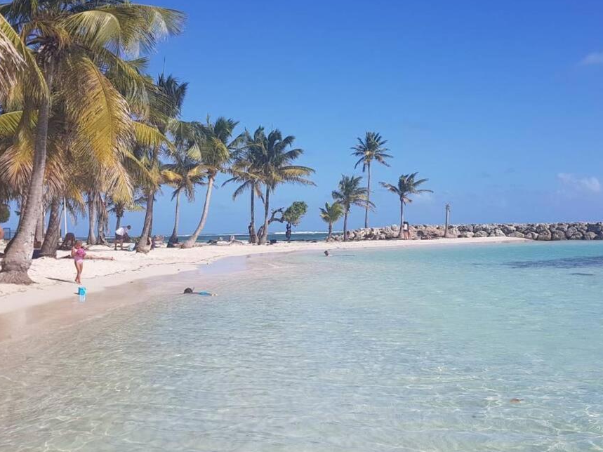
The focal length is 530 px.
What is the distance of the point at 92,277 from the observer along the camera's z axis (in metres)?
16.6

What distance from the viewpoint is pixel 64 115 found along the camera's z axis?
56.1ft

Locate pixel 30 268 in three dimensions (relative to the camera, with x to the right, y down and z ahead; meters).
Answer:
(-8.08, 1.27, 16.13)

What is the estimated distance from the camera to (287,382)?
5898 millimetres

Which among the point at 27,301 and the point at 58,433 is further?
the point at 27,301

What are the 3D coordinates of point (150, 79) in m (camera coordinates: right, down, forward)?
(-5.73, -5.57, 20.34)

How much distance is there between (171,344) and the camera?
7.79 metres

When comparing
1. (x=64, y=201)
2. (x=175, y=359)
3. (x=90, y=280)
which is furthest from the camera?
(x=64, y=201)

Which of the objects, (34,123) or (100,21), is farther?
(34,123)

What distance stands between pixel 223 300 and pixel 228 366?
6.14 m

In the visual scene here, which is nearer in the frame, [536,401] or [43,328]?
[536,401]

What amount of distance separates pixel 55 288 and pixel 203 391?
9499 millimetres

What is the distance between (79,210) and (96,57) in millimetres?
19401

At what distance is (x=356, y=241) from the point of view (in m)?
57.8

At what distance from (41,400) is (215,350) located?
8.58ft

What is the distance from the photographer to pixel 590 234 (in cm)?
6488

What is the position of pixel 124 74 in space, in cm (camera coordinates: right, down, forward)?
(-489, -419, 1483)

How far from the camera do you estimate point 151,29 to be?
570 inches

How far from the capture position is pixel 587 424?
457 centimetres

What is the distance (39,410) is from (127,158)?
16792mm

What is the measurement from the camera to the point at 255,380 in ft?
19.5

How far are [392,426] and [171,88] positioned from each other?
92.2 ft

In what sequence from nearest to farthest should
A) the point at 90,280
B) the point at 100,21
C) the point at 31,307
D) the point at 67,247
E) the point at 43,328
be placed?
the point at 43,328
the point at 31,307
the point at 100,21
the point at 90,280
the point at 67,247
